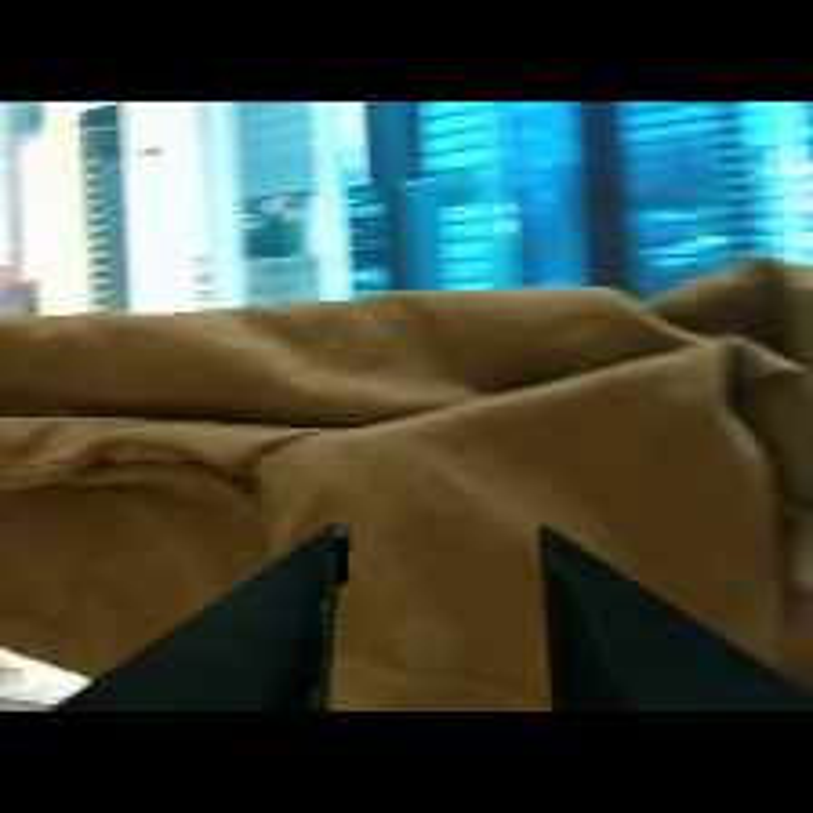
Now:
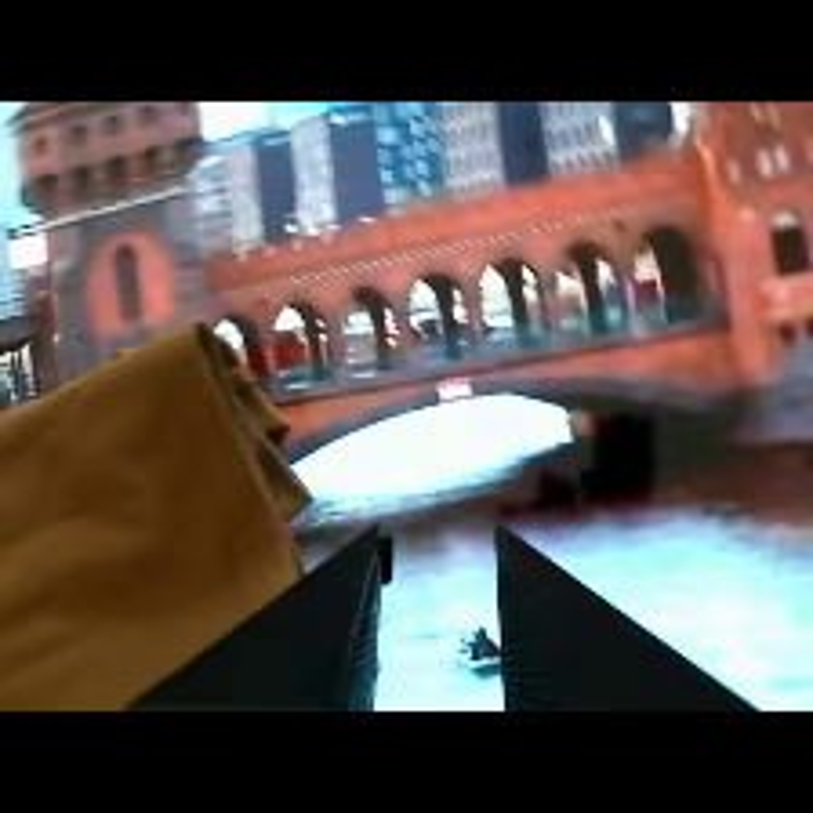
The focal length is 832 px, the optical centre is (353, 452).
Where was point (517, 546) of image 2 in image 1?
on the gripper
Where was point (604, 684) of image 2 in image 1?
on the gripper
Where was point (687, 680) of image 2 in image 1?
on the gripper
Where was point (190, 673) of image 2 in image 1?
on the gripper
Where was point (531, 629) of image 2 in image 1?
on the gripper
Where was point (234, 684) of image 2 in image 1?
on the gripper
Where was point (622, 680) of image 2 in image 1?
on the gripper
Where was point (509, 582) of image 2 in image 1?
on the gripper
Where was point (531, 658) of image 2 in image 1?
on the gripper
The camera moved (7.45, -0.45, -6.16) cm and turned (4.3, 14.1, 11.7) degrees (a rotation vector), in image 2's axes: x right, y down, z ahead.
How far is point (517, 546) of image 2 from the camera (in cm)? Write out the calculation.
Match in image 1: it moves with the camera, so can't triangulate
Depth by eye ≈ 15.5 cm
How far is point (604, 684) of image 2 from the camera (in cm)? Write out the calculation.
Match in image 1: it moves with the camera, so can't triangulate
Depth by eye ≈ 10.5 cm
